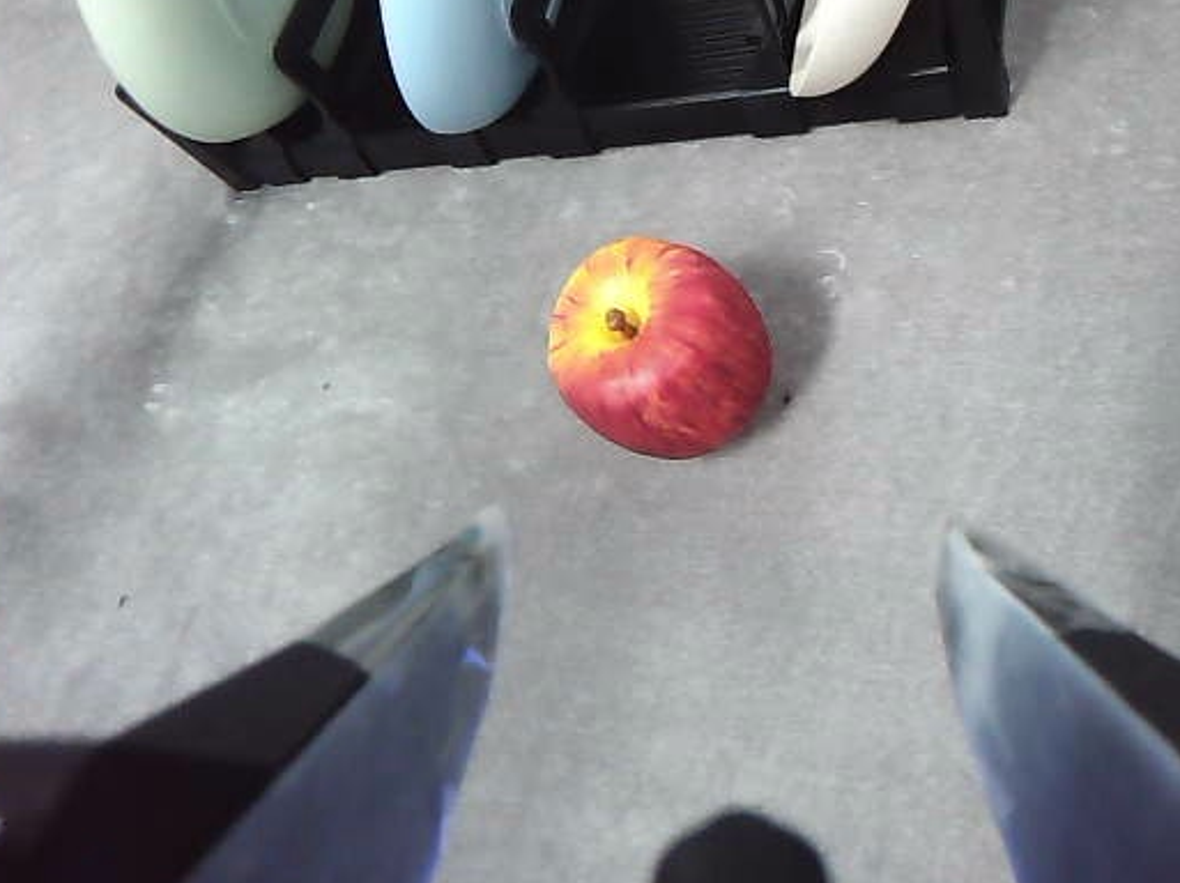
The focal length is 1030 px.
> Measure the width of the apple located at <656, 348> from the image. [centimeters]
7.7
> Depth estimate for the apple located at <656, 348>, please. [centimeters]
31.7
